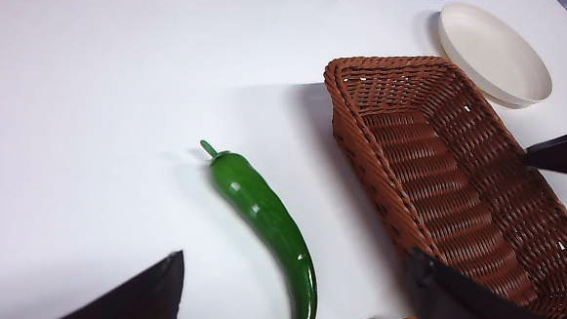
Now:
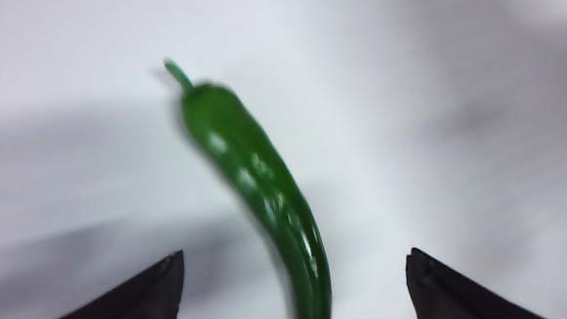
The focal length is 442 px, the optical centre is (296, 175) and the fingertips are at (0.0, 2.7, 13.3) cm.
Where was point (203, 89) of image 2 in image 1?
[225, 154]
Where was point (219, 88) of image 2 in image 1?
[235, 154]
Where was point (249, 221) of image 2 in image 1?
[257, 241]
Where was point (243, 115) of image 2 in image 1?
[251, 170]
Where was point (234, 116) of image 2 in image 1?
[246, 170]
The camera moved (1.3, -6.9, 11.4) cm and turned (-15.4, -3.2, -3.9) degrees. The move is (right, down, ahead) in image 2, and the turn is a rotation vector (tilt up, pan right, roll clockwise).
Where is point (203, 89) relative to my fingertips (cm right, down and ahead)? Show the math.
Same point in image 1: (225, 154)
Lens distortion: small
With the camera's turn undone = (225, 154) rotated by (15.4, 3.2, 3.9) degrees = (253, 27)
Shift in y = 27 − 89 = -62 px
Pixels from centre = 27 − 175 = -148 px
Depth = (focal length × move down − pixels from centre × move ahead) / shift = (442 × (-6.9) − (-148) × 11.4) / (-62) = (-3049.8 − (-1687.2)) / (-62) = -1362.6 / (-62) = 22.0 cm
Right of the camera = (x − centre x) × depth / focal length = (203 − 296) × 22.0 / 442 = -4.6 cm
Down from the camera = (y − centre y) × depth / focal length = (89 − 175) × 22.0 / 442 = -4.3 cm
From the fingertips = (right, down, depth) − fingertips = (-4.6, -4.3, 22.0) − (0.0, 2.7, 13.3) = (-4.6, -7.0, 8.7) cm
Would the fingertips close on that exact spot? no
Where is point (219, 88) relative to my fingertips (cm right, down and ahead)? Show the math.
Same point in image 1: (235, 154)
Lens distortion: small
With the camera's turn undone = (235, 154) rotated by (15.4, 3.2, 3.9) degrees = (263, 27)
Shift in y = 27 − 88 = -61 px
Pixels from centre = 27 − 175 = -148 px
Depth = (focal length × move down − pixels from centre × move ahead) / shift = (442 × (-6.9) − (-148) × 11.4) / (-61) = (-3049.8 − (-1687.2)) / (-61) = -1362.6 / (-61) = 22.3 cm
Right of the camera = (x − centre x) × depth / focal length = (219 − 296) × 22.3 / 442 = -3.9 cm
Down from the camera = (y − centre y) × depth / focal length = (88 − 175) × 22.3 / 442 = -4.4 cm
From the fingertips = (right, down, depth) − fingertips = (-3.9, -4.4, 22.3) − (0.0, 2.7, 13.3) = (-3.9, -7.1, 9.0) cm
Would the fingertips close on that exact spot? no
